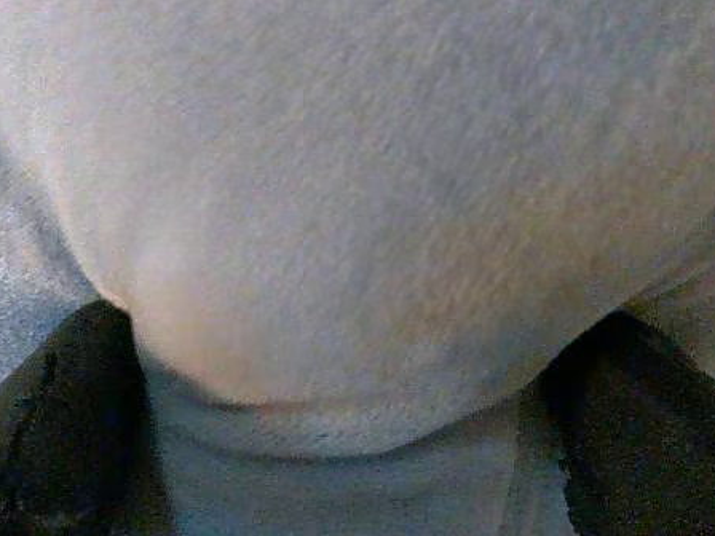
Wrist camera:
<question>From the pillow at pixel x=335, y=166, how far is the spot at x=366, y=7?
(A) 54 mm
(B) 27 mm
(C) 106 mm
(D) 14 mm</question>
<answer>D</answer>
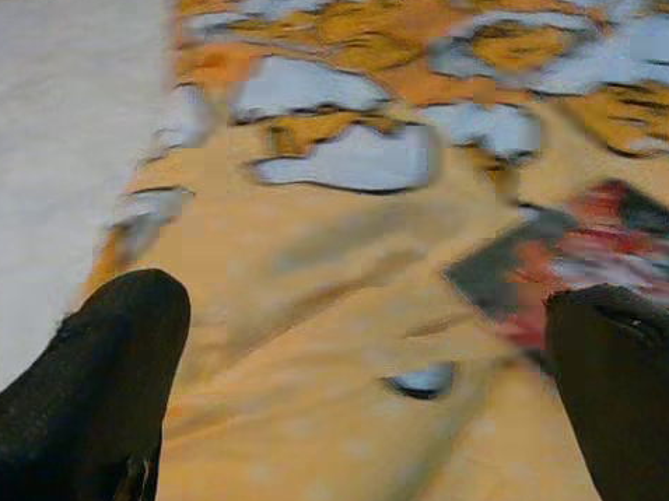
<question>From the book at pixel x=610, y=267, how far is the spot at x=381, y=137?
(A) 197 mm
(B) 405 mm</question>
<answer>A</answer>
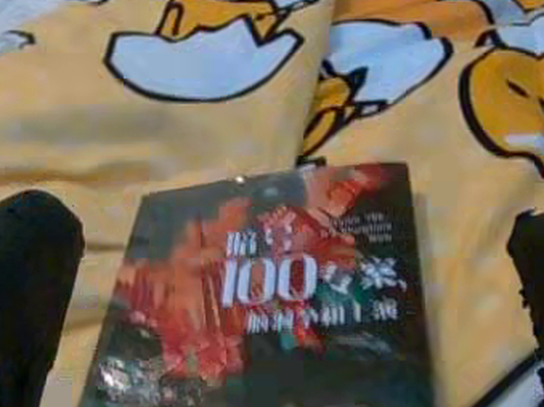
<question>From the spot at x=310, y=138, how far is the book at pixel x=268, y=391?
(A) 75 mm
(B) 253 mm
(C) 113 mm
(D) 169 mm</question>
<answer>D</answer>
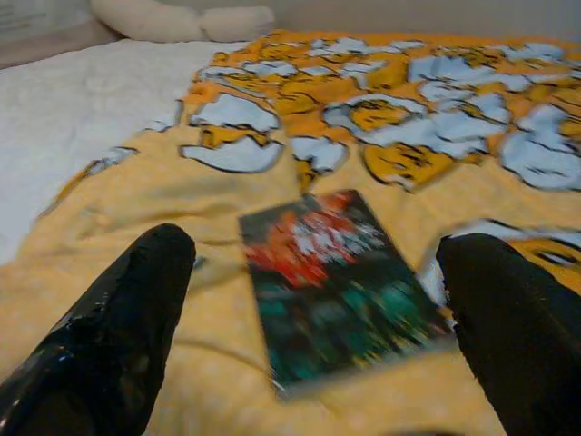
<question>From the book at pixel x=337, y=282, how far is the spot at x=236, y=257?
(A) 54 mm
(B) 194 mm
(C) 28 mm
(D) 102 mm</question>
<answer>D</answer>
